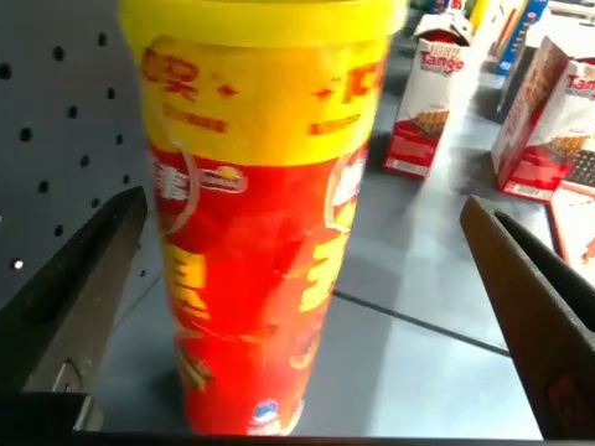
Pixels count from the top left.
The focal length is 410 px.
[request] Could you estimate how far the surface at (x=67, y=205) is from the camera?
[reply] Roughly 18.4cm
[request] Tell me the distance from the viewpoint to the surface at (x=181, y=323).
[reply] Roughly 14.8cm
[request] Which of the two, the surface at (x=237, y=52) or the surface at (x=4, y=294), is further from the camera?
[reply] The surface at (x=4, y=294)
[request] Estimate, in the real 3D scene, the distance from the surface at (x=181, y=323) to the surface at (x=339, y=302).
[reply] Roughly 15.8cm
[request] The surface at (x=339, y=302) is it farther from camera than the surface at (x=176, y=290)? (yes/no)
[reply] Yes
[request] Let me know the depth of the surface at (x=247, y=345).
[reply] Roughly 14.4cm
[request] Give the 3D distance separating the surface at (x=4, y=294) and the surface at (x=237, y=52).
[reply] Roughly 15.3cm
